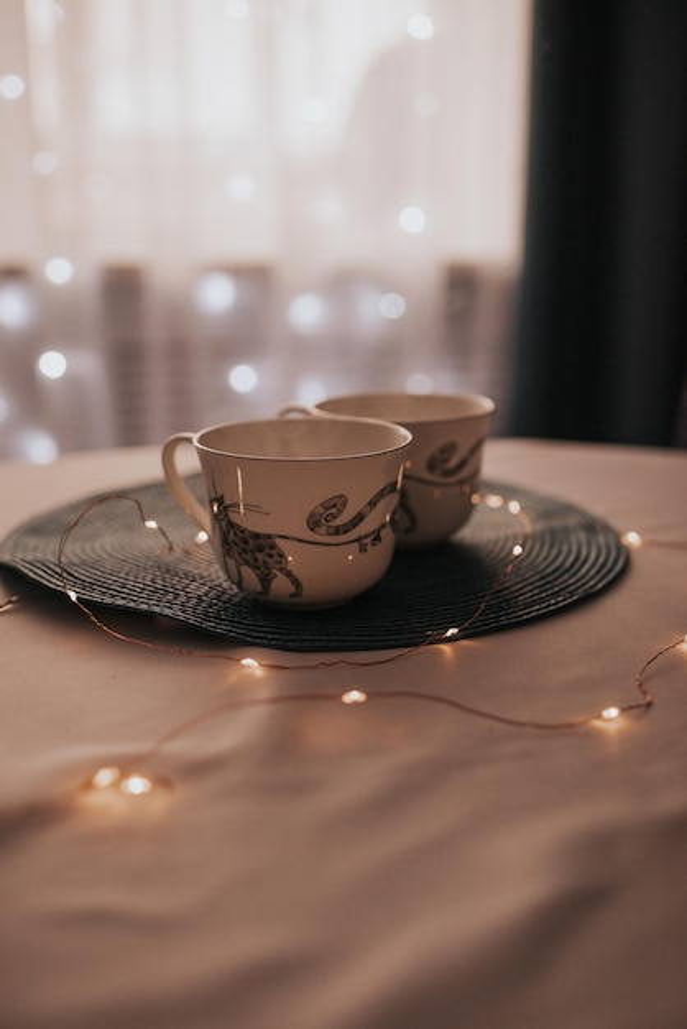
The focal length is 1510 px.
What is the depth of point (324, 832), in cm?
50.3
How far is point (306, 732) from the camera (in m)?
0.556
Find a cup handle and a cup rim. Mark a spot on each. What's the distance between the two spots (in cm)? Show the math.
Cup handle: at (181, 484), depth ≈ 70.0 cm
Cup rim: at (304, 457), depth ≈ 70.0 cm
Difference across the image ≈ 5.8 cm
Depth difference = 70.0 - 70.0 = 0.0 cm
Straight-line distance = √(difference across the image² + depth difference²) = √(5.8² + 0.0²) = 5.8 cm
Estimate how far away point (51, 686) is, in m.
0.589
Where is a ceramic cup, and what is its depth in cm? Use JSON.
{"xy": [295, 503], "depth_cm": 62.7}
